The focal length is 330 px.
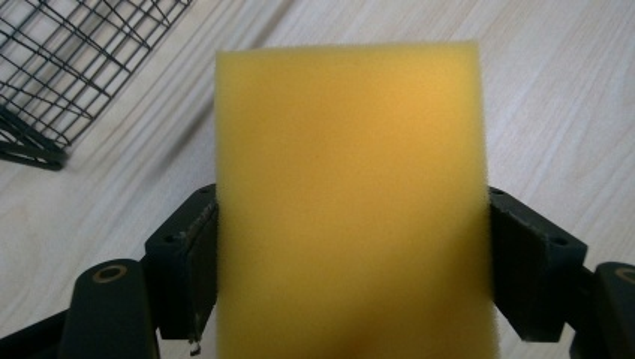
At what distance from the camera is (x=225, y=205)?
0.279ft

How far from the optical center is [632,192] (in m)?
0.139

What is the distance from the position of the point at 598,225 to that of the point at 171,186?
18.2 cm

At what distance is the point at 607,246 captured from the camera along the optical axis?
0.449ft

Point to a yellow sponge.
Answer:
(348, 202)

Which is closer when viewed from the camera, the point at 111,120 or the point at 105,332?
the point at 105,332

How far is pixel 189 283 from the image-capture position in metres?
0.068

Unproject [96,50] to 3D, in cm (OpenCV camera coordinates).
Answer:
(-9.6, -5.6, 14.0)

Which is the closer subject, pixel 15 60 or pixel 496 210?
pixel 496 210

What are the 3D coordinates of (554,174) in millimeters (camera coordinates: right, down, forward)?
(102, -2, 139)

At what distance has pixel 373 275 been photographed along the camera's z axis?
8.0cm

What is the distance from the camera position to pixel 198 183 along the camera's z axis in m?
0.137

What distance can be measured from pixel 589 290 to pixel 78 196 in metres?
0.171

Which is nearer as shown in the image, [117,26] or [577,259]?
[577,259]

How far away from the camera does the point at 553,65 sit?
5.64 inches

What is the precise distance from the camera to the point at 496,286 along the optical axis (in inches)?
3.28
